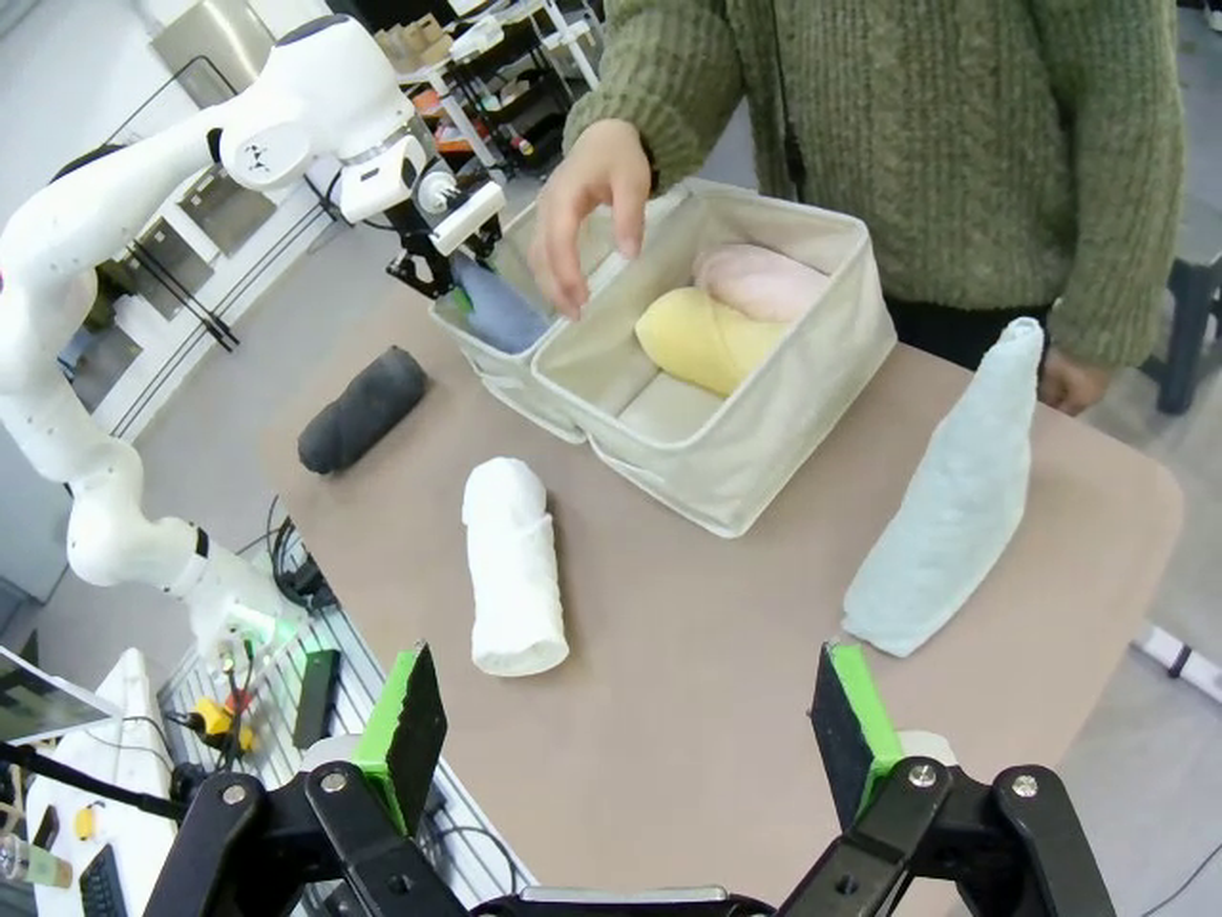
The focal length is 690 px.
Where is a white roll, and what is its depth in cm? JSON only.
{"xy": [510, 543], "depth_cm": 62.6}
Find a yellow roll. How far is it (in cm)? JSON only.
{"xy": [701, 342], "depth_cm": 67.1}
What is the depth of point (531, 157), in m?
3.011
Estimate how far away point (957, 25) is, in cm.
40.7
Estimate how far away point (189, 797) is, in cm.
86.4
